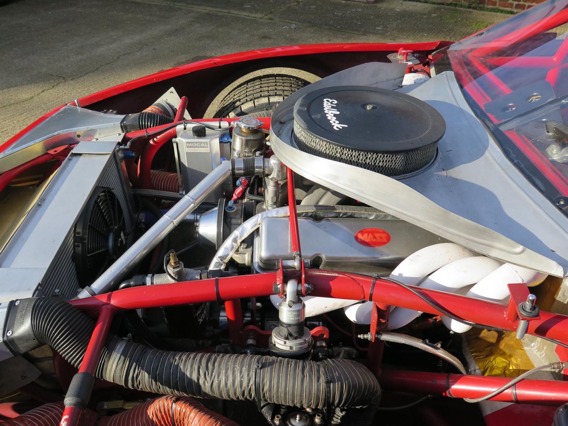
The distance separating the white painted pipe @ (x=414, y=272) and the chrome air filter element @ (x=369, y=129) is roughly 1.0 ft.
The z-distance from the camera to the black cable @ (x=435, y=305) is 4.1 ft.
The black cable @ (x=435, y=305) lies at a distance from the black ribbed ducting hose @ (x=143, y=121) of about 3.8 ft.
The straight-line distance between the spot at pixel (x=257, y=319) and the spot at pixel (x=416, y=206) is 1.6 ft.
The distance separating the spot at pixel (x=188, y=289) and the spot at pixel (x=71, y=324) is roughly 0.8 ft.
